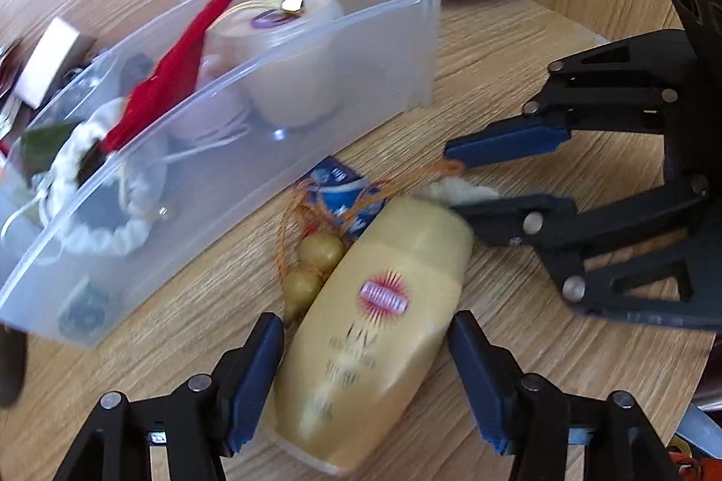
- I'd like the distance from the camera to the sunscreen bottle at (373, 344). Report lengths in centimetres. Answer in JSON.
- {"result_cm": 9.7}
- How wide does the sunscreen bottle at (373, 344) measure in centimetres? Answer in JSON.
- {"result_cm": 4.6}
